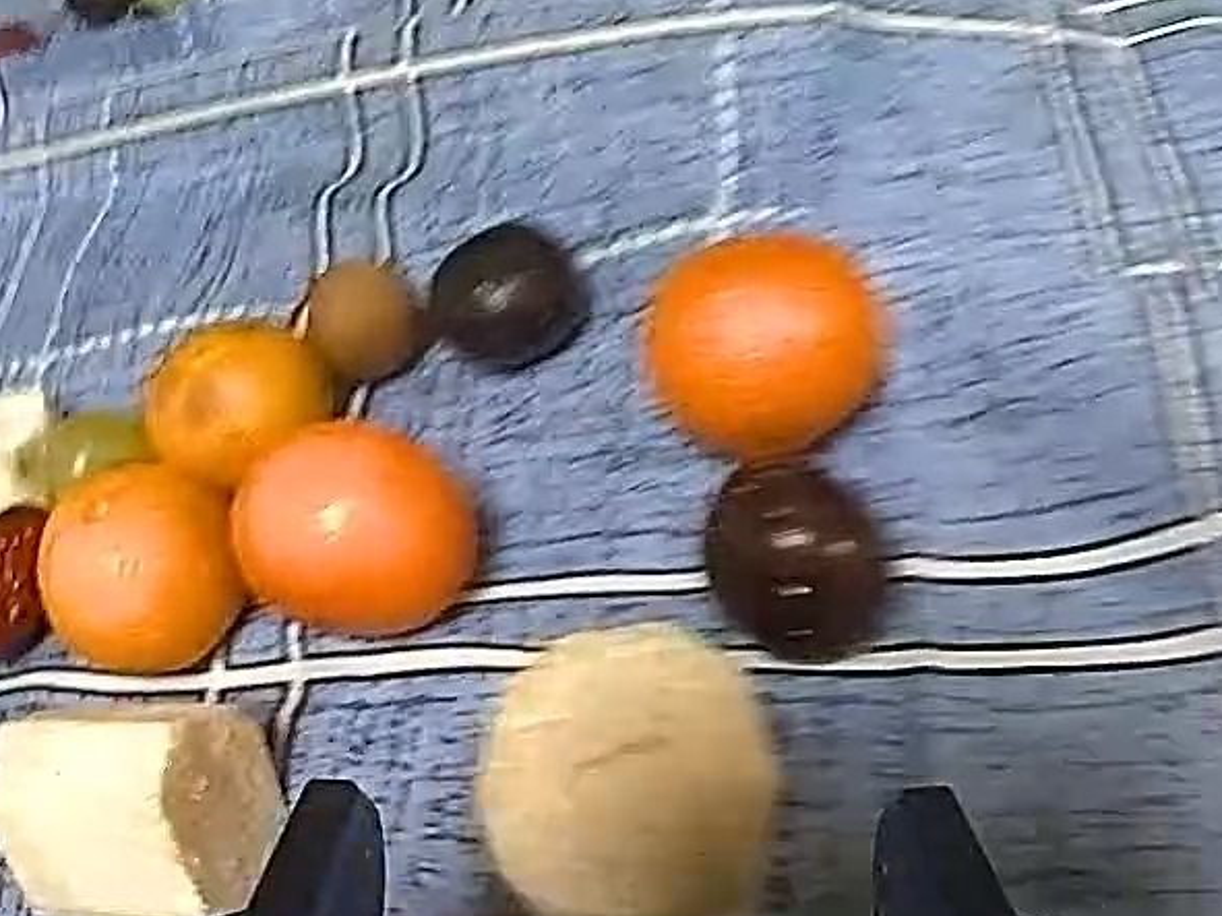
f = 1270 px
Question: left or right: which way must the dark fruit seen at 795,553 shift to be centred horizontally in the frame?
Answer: left

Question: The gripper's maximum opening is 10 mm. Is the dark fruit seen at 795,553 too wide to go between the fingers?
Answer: Yep

